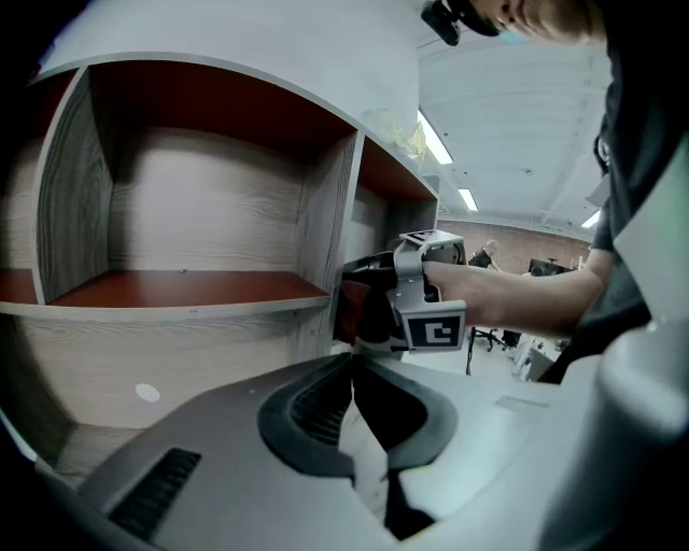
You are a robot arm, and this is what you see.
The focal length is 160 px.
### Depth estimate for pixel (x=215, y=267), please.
Around 20.6 cm

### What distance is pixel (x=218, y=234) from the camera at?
Around 19.9 cm

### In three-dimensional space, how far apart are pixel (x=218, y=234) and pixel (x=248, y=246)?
Around 5.0 cm

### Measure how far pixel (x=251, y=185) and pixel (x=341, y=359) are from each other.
Around 26.7 cm

